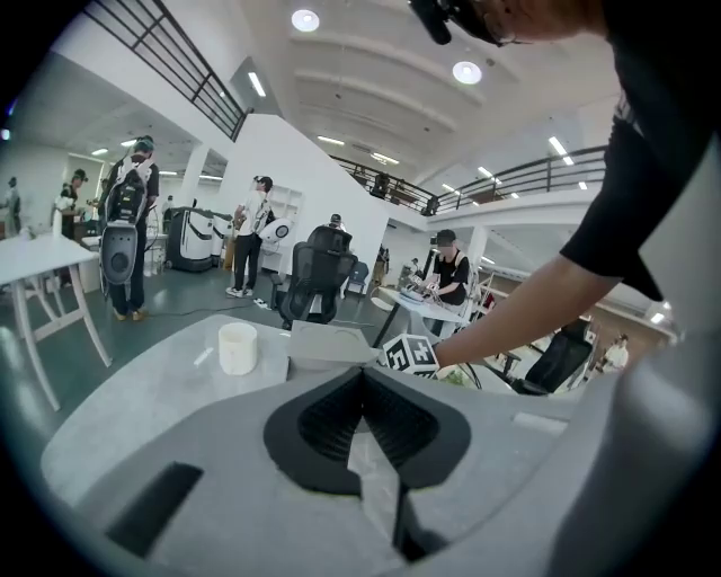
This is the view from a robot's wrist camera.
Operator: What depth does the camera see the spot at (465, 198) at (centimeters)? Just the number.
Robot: 416.1
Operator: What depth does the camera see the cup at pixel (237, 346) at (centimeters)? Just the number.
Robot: 28.6
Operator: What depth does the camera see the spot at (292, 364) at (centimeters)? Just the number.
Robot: 38.7
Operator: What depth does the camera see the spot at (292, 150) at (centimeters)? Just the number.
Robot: 301.0
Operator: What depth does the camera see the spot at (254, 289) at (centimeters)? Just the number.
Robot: 252.9
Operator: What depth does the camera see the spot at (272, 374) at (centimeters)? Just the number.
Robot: 34.7
